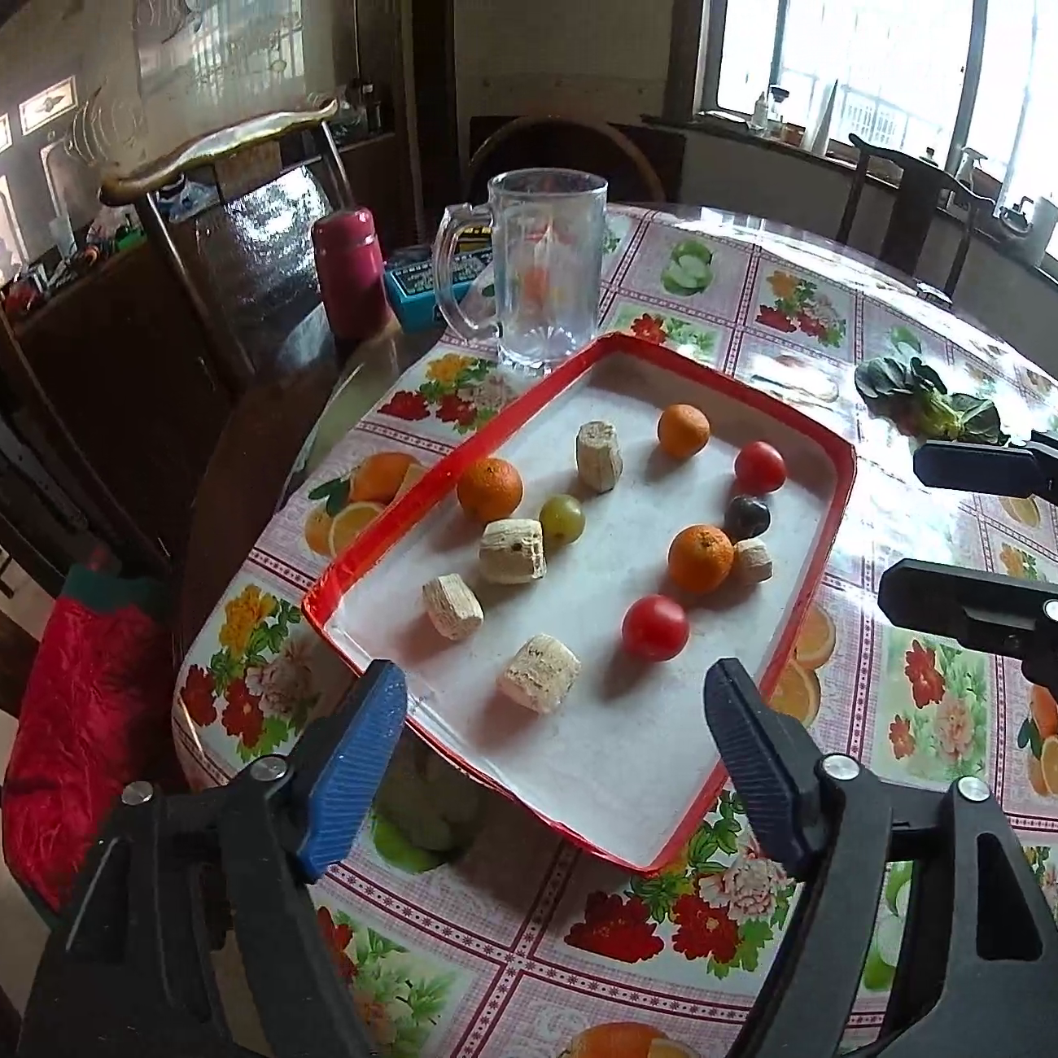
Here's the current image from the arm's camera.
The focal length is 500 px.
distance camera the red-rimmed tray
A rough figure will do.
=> Roughly 208mm
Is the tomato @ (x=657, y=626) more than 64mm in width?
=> No
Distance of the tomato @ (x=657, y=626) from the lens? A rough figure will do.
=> Roughly 223mm
